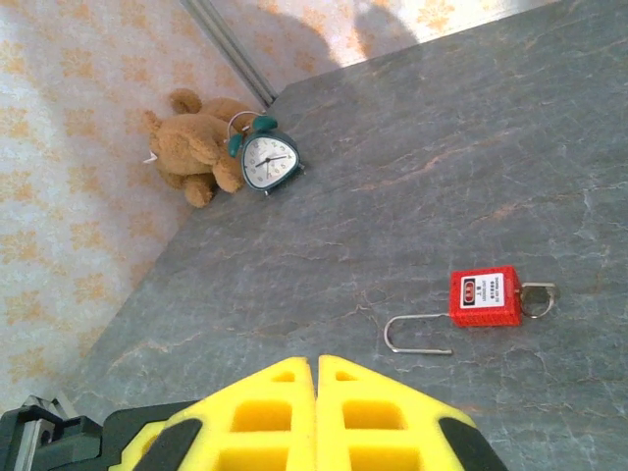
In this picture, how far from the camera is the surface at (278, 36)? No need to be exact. 75 centimeters.
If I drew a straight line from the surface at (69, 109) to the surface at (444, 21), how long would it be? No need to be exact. 61 centimeters.
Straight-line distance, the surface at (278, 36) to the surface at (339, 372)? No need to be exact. 79 centimeters.
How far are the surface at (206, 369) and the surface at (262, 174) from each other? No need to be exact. 28 centimeters.
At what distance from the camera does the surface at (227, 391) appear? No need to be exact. 7 centimeters.
